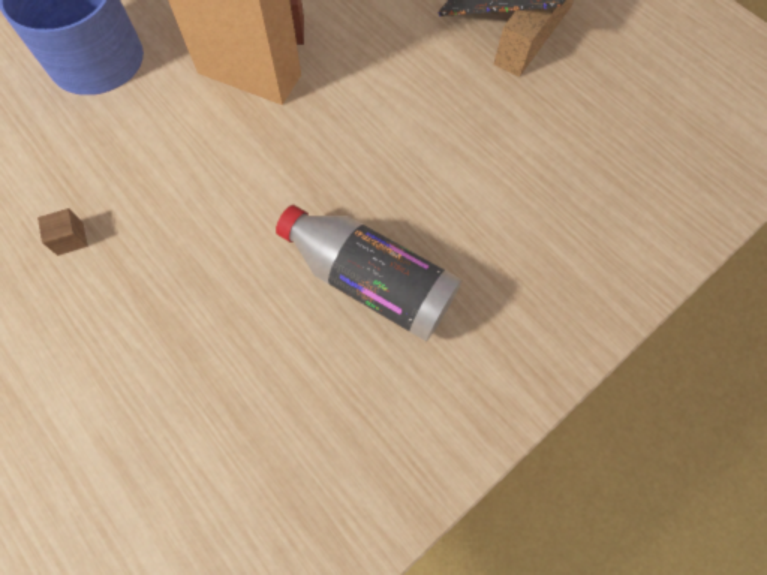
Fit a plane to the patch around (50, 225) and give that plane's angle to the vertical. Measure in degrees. 90°.
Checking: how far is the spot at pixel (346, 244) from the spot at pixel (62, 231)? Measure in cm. 24.5 cm.
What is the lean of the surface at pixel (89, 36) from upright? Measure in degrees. 0°.
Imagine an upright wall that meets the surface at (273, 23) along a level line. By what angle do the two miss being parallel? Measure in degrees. 0°.
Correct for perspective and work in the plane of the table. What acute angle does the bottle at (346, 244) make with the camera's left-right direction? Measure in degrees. 32°.
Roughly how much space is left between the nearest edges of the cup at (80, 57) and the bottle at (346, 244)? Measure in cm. 24.3 cm.
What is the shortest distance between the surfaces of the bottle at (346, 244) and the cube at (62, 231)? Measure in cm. 17.0 cm.
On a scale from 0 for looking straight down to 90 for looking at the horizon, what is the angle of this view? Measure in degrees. 22°.
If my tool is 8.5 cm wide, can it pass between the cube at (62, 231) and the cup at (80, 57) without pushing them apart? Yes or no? Yes.
